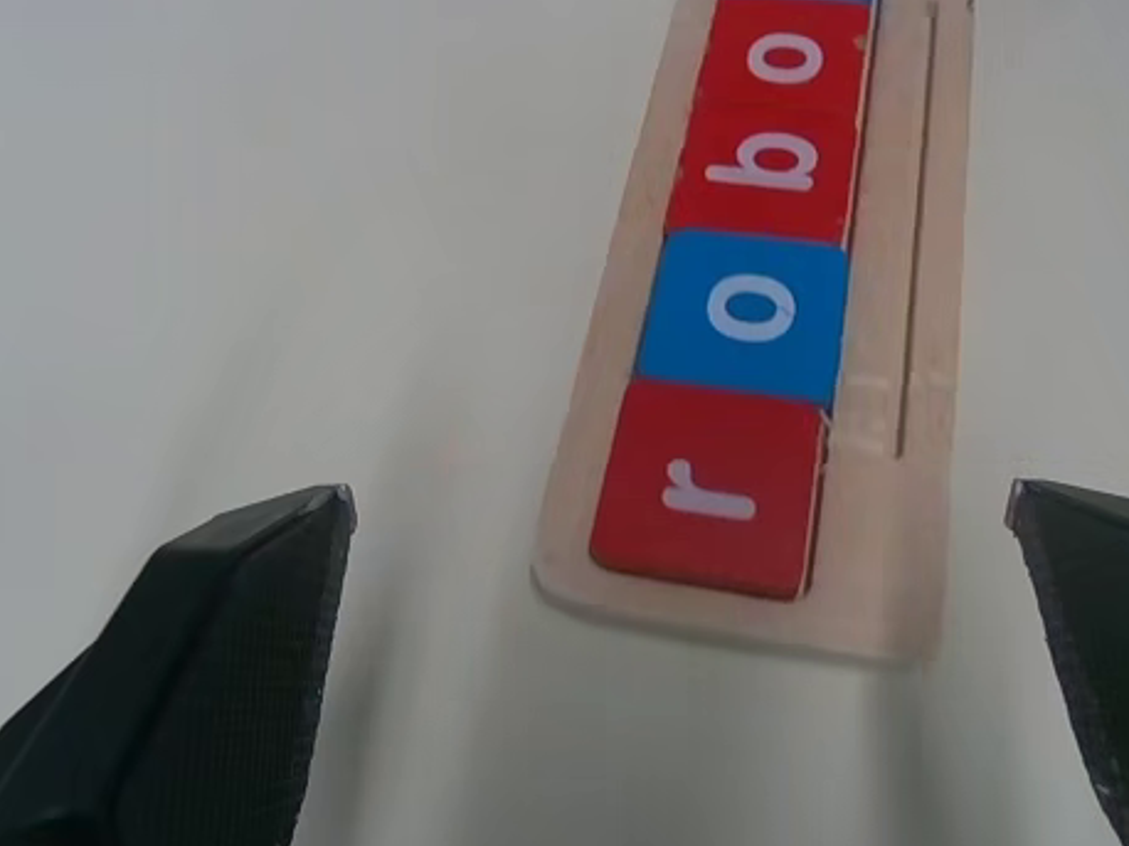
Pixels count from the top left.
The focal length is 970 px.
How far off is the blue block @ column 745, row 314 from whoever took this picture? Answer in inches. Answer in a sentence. Along the camera's viewing axis, the blue block @ column 745, row 314 is 5.5 in out.
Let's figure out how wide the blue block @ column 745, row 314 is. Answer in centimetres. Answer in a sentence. The estimated width of the blue block @ column 745, row 314 is 2.8 cm.
